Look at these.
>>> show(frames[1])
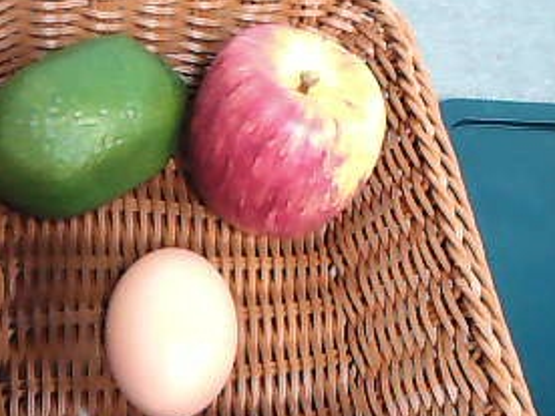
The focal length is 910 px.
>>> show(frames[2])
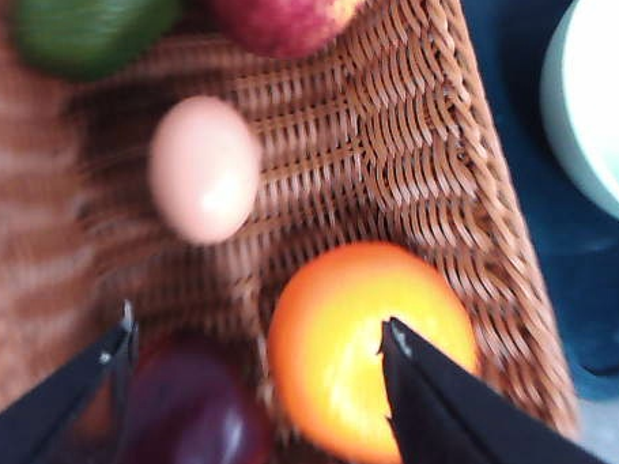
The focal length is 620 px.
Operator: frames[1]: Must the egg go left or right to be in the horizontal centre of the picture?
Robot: Right.
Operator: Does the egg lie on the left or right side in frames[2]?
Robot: Left.
